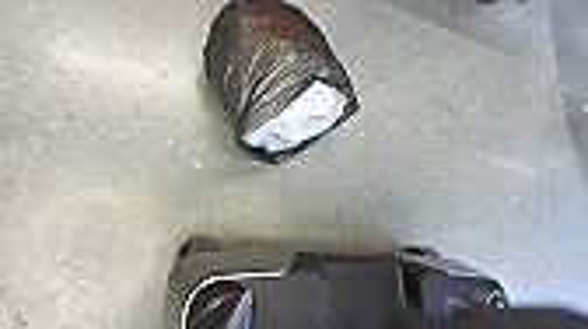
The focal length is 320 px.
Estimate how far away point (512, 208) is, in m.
1.157
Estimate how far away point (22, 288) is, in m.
0.616
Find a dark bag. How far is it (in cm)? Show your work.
Position in the image: (260, 68)
Edges: (226, 101), (324, 39)
Span in the image = sqrt((324 - 226)**2 + (101 - 39)**2) = 116 px
True span ~ 23.2 cm
Depth = focal length * true span / span in the image = 320 * 23.2 / 116 = 64.0 cm
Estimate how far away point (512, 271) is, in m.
1.126
